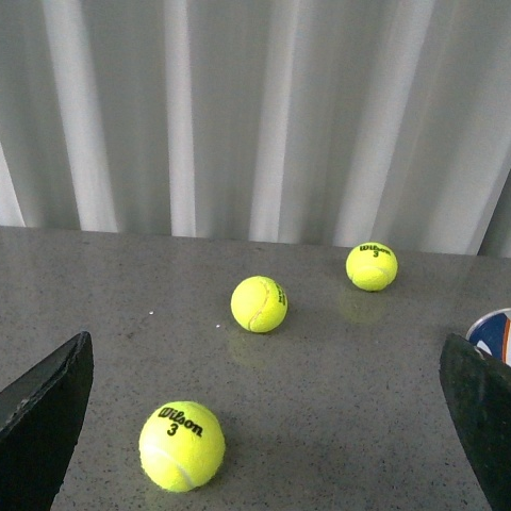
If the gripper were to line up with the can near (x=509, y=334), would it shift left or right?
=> Right.
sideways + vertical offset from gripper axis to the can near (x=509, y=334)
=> Right 26.4 cm / down 19.2 cm.
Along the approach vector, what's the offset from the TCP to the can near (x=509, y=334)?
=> 23.6 cm.
